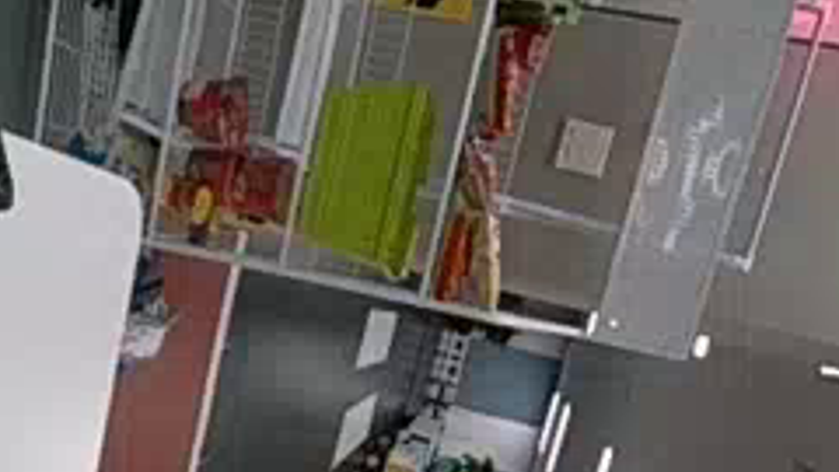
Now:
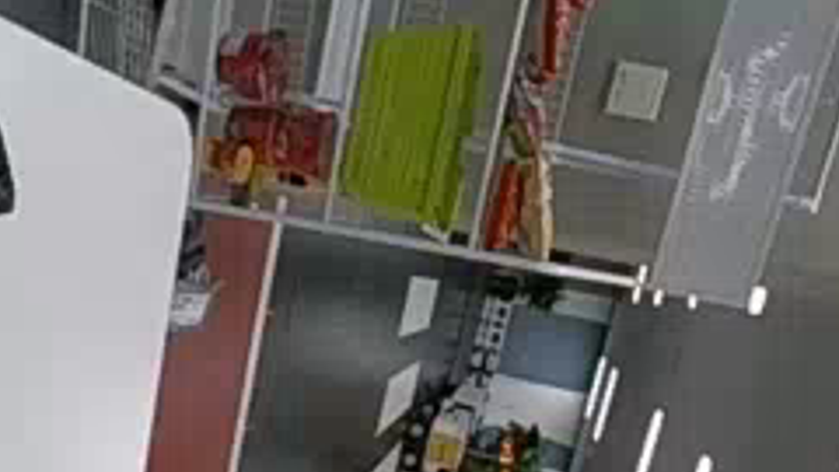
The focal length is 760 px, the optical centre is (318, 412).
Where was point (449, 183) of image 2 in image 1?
[402, 229]
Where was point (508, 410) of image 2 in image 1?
[463, 442]
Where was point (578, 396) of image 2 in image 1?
[532, 430]
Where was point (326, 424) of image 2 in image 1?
[282, 455]
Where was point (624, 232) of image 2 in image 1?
[569, 280]
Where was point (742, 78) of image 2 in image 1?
[679, 146]
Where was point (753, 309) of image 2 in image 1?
[697, 352]
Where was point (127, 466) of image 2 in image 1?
out of view
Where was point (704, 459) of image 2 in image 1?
out of view
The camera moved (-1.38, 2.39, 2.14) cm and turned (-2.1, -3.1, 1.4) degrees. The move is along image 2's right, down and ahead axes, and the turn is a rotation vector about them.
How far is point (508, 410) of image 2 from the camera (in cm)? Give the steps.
Match in image 1: (463, 442)
Lens distortion: small
With the camera's turn undone = (463, 442) rotated by (2.1, 3.1, -1.4) degrees = (506, 410)
Parallax in x = 506 - 508 = -2 px, too small to triangulate
Estimated depth ≈ 1233.3 cm
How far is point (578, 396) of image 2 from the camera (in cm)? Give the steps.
Match in image 1: (532, 430)
Lens distortion: small
With the camera's turn undone = (532, 430) rotated by (2.1, 3.1, -1.4) degrees = (577, 396)
Parallax in x = 577 - 578 = -1 px, too small to triangulate
Estimated depth ≈ 1225.6 cm
